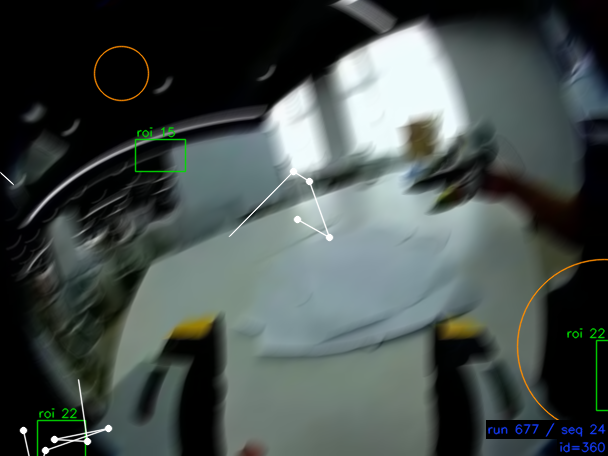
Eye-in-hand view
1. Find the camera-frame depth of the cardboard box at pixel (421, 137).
1.39m
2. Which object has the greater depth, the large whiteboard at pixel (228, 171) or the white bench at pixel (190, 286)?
The large whiteboard
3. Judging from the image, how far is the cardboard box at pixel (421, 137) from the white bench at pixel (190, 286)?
1.76m
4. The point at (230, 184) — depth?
1.25m
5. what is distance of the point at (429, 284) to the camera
0.25m
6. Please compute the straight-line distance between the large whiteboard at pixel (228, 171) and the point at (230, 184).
0.10m
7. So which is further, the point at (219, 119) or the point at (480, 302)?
The point at (219, 119)
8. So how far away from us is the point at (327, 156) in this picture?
3.37m
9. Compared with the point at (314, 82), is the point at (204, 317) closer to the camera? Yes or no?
Yes
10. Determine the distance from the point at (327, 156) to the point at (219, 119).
2.54m
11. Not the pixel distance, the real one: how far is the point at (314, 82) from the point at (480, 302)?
3.81m
